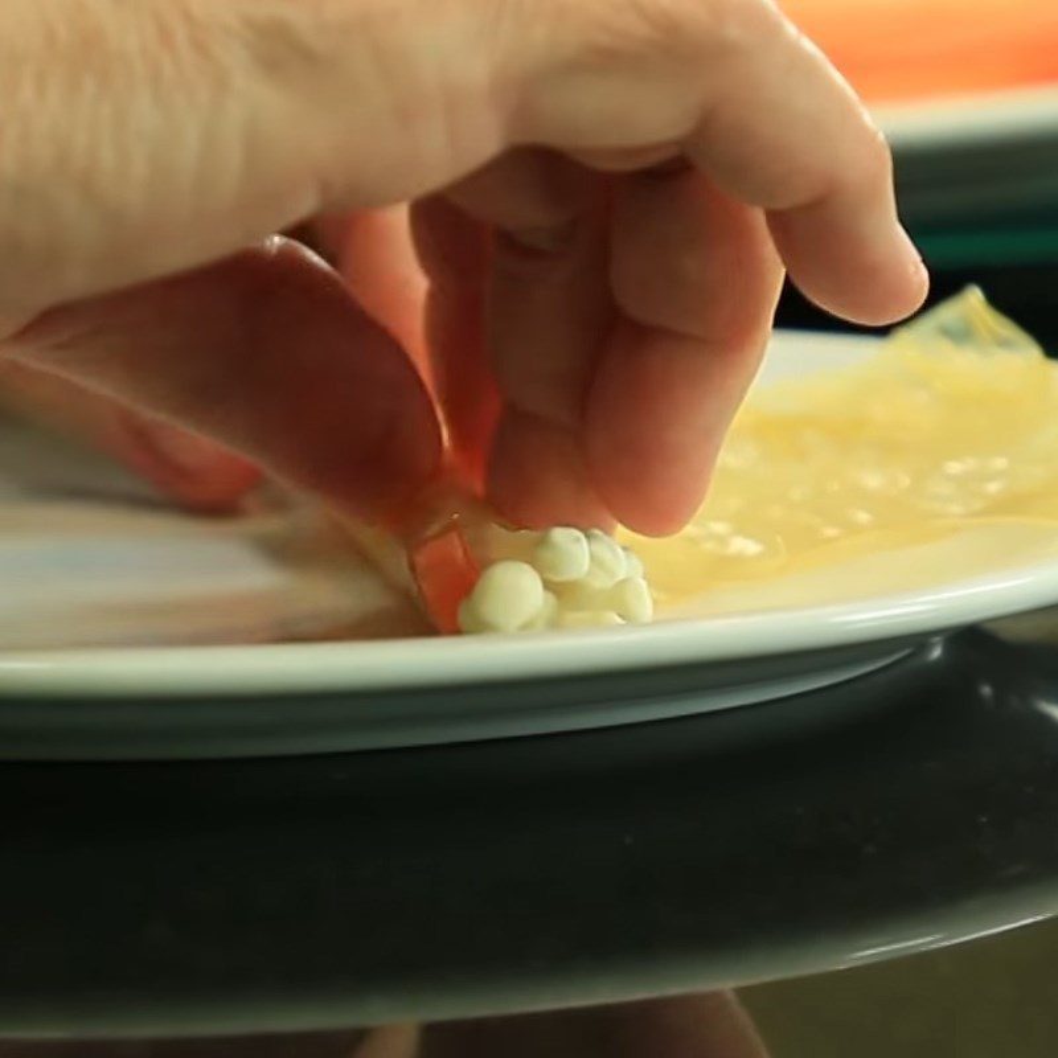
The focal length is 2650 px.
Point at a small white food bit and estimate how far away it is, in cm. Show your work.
Pixel: (558, 585)
Opposite edges: (463, 602), (643, 577)
Span in pixels = √((643 − 463)² + (602 − 577)²) = 182 px
Actual span ≈ 2.4 cm
Depth = focal length × actual span / span in pixels = 2650 × 2.4 / 182 = 34.9 cm
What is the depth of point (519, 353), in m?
0.394
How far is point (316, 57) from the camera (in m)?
0.294
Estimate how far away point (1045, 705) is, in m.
0.369
